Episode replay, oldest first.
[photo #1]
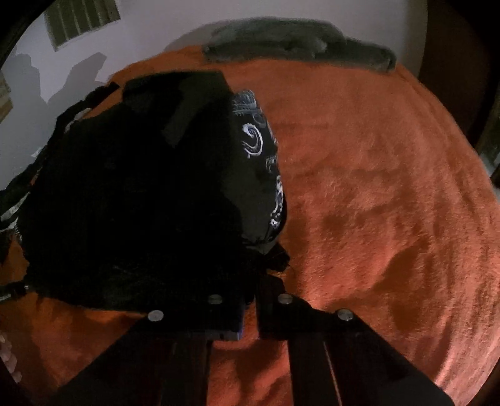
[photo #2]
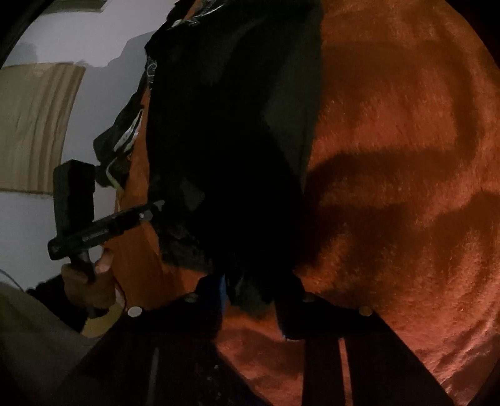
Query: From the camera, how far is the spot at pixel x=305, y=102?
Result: about 11.8 cm
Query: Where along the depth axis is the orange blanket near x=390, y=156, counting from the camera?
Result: about 8.0 cm
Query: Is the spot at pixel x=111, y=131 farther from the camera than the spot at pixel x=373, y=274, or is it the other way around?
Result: the spot at pixel x=111, y=131
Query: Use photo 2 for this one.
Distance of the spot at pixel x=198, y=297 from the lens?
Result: about 8.9 cm
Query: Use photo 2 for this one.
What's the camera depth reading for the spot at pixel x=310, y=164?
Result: about 12.8 cm
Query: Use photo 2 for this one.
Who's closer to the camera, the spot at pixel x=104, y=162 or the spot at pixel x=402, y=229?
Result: the spot at pixel x=402, y=229
